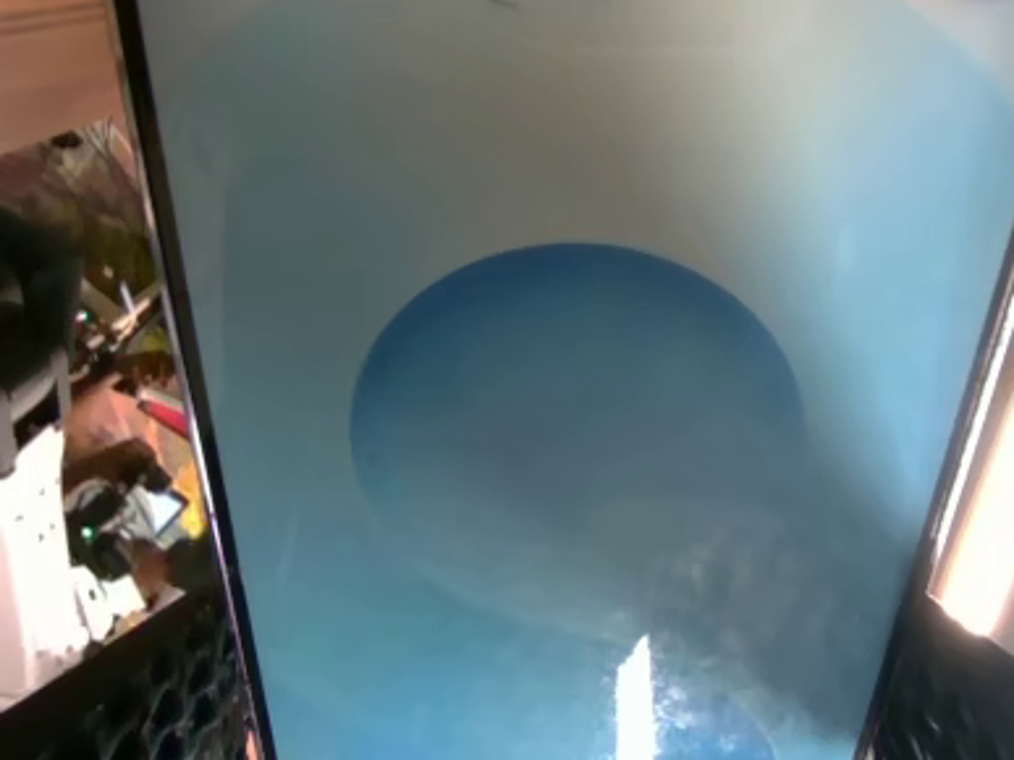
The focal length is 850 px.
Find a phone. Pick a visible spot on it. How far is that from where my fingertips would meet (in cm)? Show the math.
Where the fingertips would meet: pixel (558, 625), depth ≈ 9.5 cm
Phone: pixel (603, 140), depth ≈ 6.5 cm
Forward = object depth - fingertip depth = 6.5 - 9.5 = -3.0 cm
Right of the fingertips ≈ 0.4 cm
Down from the fingertips ≈ -4.8 cm
Distance = sqrt(forward^2 + right^2 + down^2) = sqrt((-3.0)^2 + 0.4^2 + (-4.8)^2) = 5.7 cm
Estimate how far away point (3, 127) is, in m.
0.59
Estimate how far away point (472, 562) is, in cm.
8.2
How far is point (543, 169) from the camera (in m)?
0.07
